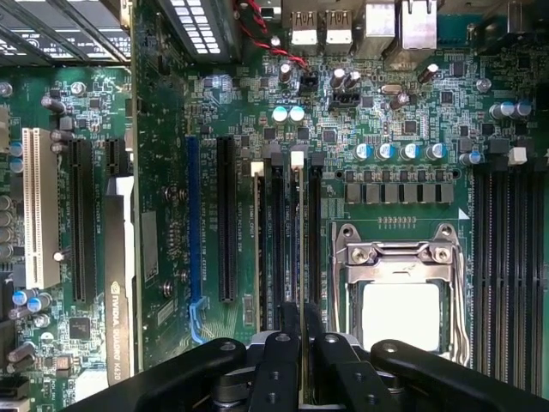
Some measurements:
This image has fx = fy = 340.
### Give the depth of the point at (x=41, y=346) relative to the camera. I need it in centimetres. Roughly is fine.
~19 cm.

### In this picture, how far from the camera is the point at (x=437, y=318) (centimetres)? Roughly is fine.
~19 cm.

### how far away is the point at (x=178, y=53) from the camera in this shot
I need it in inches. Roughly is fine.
~7 in.

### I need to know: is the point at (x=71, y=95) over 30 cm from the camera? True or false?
False.

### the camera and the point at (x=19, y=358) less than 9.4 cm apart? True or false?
False.

